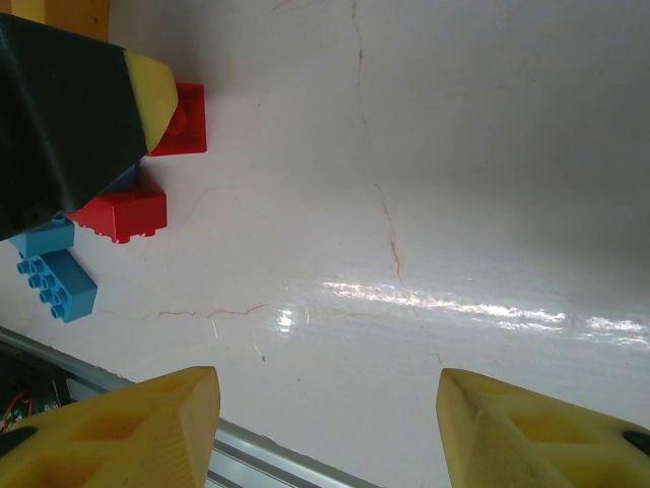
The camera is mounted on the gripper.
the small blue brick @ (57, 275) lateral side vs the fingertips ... Left.
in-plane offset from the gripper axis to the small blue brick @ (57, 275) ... Left: 19.3cm, then down: 7.5cm.
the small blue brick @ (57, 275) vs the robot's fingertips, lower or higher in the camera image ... Higher.
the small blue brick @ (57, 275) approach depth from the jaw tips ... 17.2cm.
